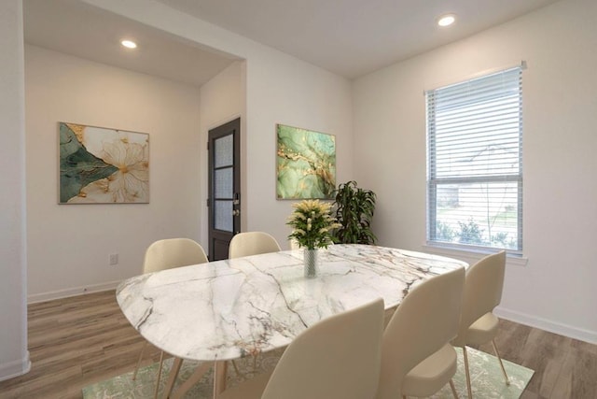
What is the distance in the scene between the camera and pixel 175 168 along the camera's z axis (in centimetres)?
414

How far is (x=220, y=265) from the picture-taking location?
1.70 metres

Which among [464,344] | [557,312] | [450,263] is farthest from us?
[557,312]

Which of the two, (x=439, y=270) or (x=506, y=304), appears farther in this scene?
(x=506, y=304)

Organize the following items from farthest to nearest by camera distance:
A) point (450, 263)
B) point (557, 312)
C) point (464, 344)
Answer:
point (557, 312) > point (450, 263) > point (464, 344)

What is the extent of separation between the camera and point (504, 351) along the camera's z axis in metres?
2.19

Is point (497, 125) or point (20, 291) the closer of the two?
point (20, 291)

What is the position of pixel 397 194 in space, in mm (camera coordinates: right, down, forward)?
(1204, -57, 3611)

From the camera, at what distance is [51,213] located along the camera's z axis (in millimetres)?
3264

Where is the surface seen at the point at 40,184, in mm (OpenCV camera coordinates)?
(-2773, -160, 3203)

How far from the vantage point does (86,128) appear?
11.3 feet

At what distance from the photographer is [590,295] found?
2361 mm

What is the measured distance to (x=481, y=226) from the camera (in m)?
2.96

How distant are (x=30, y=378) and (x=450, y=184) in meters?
3.78

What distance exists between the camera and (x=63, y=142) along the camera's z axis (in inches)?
131

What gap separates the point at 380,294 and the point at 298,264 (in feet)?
2.03

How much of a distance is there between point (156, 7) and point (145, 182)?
6.86 ft

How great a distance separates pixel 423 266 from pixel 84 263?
12.0 ft

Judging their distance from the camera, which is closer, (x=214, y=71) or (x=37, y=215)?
(x=37, y=215)

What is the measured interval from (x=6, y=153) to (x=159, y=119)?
7.54 feet

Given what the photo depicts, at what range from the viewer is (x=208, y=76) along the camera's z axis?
3.98 meters

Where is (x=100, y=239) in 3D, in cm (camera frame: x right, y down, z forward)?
(-236, 48, 354)

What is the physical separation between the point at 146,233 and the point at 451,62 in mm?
4120
